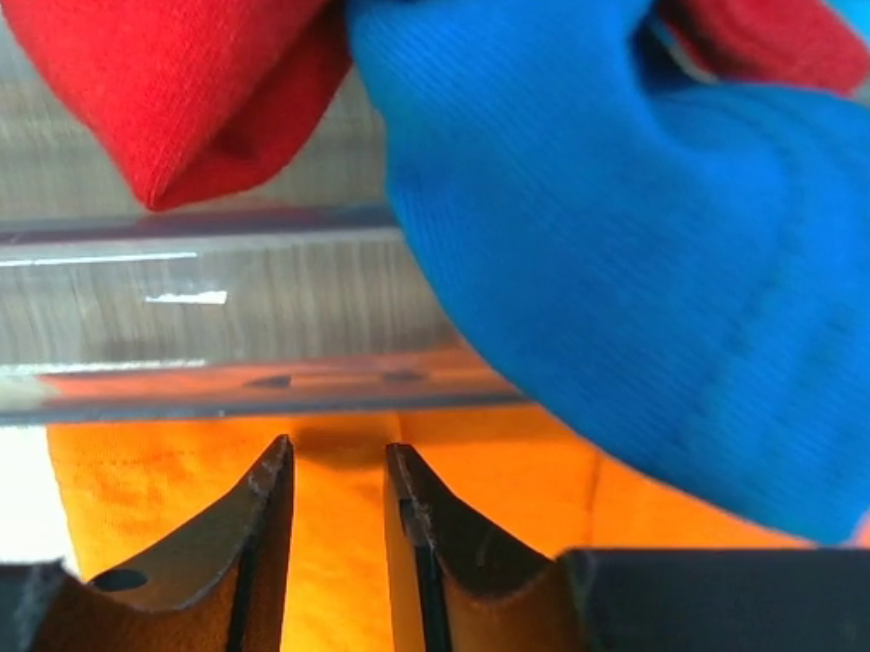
**Please report the distance between the fingertips and the cloth located at (670, 251). In millimetres, please. Just the number.**
112

